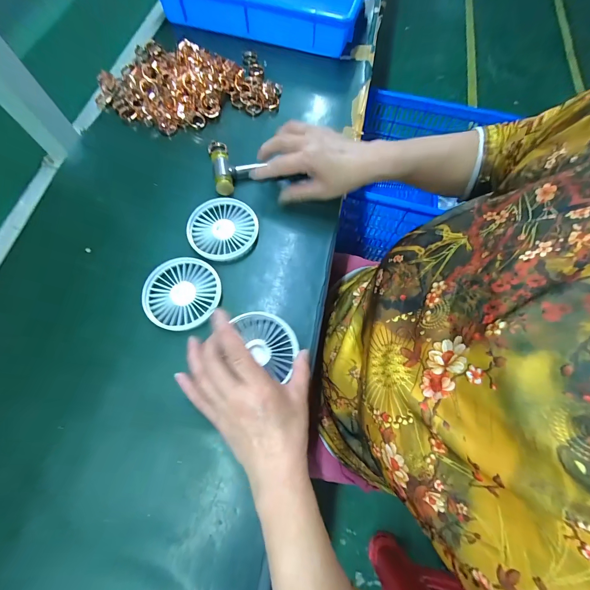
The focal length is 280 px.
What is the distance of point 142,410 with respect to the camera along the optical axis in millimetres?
290

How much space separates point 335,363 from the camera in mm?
349

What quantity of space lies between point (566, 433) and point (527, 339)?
0.155ft

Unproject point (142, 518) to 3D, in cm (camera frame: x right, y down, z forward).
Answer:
(-14.2, 20.8, 25.8)

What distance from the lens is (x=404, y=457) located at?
0.681 feet

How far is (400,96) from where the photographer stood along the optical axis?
953 mm

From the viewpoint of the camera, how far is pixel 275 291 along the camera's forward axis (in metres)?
0.341

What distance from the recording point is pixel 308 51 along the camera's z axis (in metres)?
0.504

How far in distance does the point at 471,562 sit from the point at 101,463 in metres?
0.314

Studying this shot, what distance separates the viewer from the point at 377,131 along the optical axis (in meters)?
1.080

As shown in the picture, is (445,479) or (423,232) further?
(423,232)

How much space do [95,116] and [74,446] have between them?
0.469 metres

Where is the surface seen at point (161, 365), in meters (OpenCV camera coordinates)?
(-0.148, 0.079, 0.307)

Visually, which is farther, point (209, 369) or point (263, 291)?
point (263, 291)

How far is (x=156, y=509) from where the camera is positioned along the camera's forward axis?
0.857 ft

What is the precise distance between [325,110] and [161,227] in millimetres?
346

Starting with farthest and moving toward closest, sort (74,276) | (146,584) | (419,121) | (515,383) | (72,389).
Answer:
1. (419,121)
2. (74,276)
3. (72,389)
4. (146,584)
5. (515,383)

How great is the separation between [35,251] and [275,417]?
0.363m

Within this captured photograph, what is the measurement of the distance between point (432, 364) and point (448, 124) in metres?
1.130

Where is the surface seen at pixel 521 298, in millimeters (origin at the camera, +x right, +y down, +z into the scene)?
(137, 2, 168)

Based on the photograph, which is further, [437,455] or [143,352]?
[143,352]

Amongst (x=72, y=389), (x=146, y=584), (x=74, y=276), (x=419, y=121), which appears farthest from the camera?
(x=419, y=121)

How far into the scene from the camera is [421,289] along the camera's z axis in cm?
23.7
